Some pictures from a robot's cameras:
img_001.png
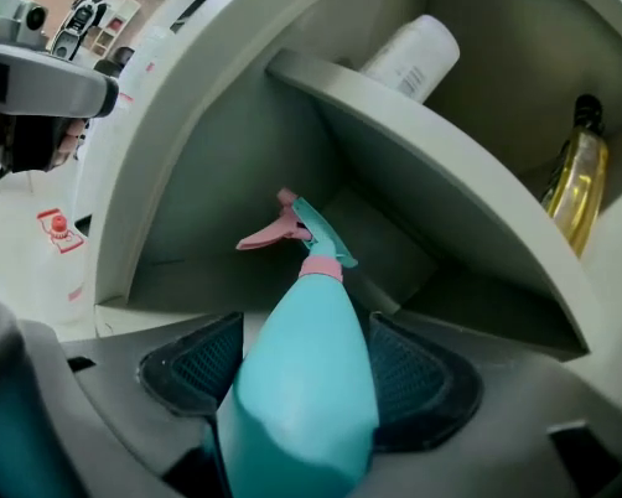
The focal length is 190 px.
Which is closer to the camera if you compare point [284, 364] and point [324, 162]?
point [284, 364]
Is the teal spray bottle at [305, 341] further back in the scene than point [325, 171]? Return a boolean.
false
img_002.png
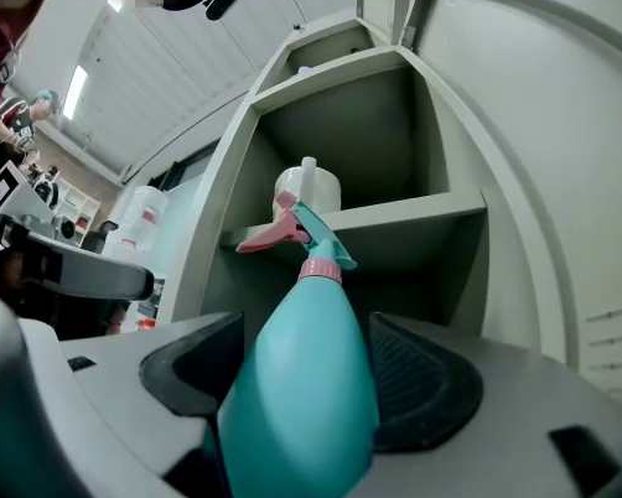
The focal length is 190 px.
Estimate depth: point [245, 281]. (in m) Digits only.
0.26
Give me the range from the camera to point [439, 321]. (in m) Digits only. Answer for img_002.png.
0.31
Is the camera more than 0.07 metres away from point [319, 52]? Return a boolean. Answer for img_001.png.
true
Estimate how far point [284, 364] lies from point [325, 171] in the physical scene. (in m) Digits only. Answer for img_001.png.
0.28
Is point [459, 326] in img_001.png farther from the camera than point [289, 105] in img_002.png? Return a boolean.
false
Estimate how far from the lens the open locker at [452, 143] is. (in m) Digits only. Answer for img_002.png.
0.16
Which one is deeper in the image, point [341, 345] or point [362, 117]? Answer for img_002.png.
point [362, 117]
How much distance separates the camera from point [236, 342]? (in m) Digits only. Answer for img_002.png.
0.08
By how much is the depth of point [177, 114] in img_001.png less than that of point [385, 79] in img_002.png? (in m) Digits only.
0.16
